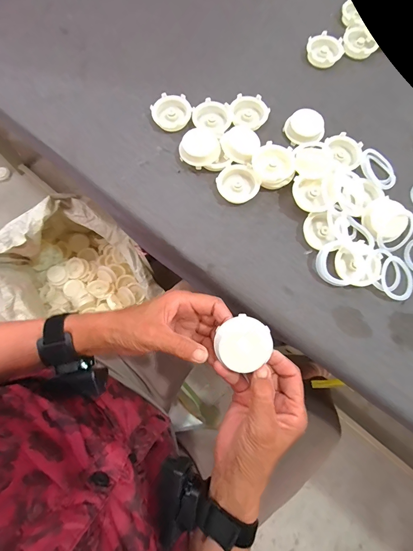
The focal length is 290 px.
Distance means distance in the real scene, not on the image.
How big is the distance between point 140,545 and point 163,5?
0.74 meters

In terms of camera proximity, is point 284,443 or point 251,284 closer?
point 284,443

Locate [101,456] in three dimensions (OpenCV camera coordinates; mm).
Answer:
(-97, 168, 267)

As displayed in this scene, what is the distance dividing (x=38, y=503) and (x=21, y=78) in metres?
0.58

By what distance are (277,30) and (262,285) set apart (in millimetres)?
469

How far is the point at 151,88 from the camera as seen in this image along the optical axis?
45.1 cm

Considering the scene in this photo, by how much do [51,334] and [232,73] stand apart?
1.572ft

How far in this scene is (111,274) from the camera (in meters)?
0.80

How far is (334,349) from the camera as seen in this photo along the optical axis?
1.196 feet

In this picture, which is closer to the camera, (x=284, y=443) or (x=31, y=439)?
(x=31, y=439)

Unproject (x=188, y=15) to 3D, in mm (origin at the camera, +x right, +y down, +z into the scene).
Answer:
(-32, -451, 500)

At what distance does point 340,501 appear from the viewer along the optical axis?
2.995ft

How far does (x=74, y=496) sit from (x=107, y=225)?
58.9 centimetres

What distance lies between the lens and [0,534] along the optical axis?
0.17m

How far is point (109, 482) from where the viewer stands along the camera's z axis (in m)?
0.25

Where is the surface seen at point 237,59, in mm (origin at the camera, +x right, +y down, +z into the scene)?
(53, -367, 490)

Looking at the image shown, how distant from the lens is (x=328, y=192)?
376mm

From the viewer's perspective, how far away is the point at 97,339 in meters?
0.31

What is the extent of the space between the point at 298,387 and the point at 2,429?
10.34 inches

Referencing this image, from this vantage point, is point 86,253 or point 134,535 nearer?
point 134,535

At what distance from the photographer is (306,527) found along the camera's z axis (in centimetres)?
90.8

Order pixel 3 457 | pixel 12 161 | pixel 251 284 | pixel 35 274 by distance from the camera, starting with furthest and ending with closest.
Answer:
pixel 12 161
pixel 35 274
pixel 251 284
pixel 3 457

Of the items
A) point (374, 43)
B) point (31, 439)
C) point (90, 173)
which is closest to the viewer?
point (31, 439)
